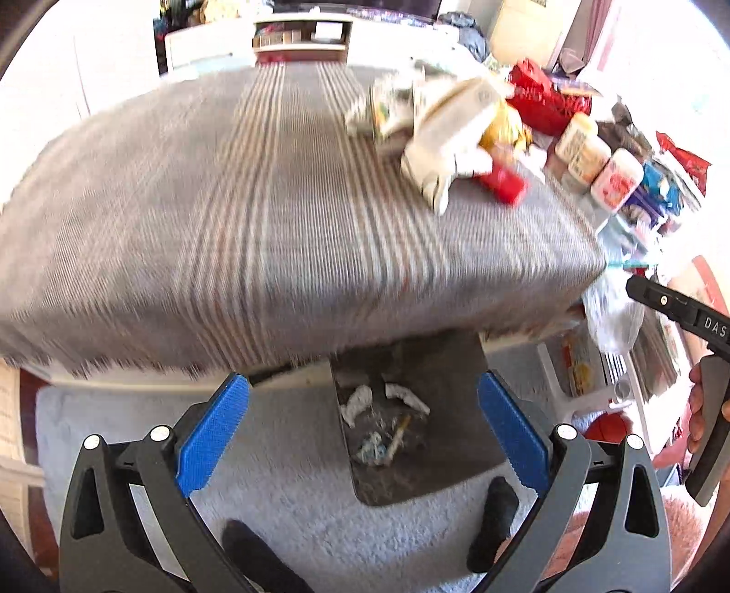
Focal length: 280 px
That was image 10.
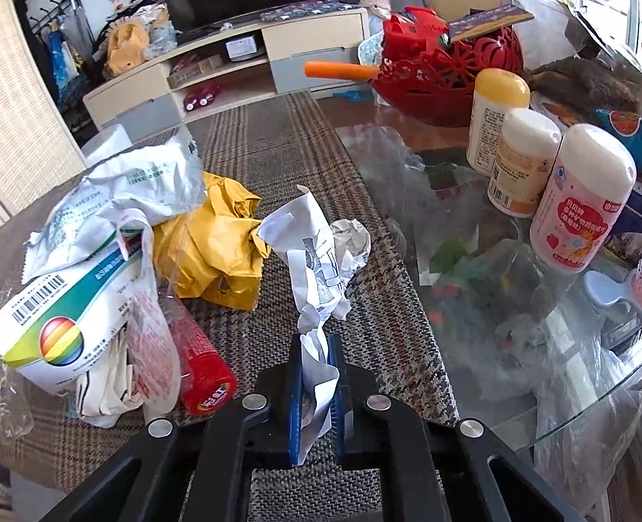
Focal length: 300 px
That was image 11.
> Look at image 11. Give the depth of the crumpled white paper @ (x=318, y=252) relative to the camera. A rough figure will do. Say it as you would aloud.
Eleven centimetres
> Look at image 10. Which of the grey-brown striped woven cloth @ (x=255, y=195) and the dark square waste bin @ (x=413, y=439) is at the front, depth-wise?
The grey-brown striped woven cloth
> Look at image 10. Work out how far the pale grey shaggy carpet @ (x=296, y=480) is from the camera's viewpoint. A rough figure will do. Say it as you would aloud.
Forty-one centimetres
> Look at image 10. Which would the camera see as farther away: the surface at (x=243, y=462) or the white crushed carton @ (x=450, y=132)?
The surface at (x=243, y=462)
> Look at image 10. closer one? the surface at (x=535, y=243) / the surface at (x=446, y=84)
The surface at (x=446, y=84)
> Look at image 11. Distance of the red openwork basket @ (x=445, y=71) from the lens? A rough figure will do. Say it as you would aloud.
Twenty-three centimetres
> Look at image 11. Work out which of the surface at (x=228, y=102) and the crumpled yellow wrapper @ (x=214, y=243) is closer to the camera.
The crumpled yellow wrapper @ (x=214, y=243)
